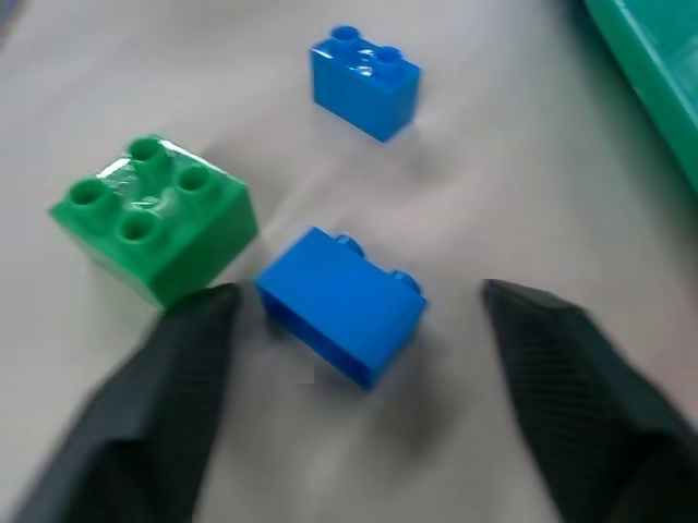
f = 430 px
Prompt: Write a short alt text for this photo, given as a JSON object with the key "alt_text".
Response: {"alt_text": "Toy bricks on a pale surface, seen between the dark fingers of a gripper"}

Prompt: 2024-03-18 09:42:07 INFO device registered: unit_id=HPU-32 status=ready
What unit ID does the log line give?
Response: HPU-32

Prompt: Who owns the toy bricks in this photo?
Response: Can't tell from the photo

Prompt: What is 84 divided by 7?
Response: 12

Prompt: Find the distance between pixel <450, 490> and the camera. No need to be exact. Tell me briefly.
Response: Around 0.08 m.

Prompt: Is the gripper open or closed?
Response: Open

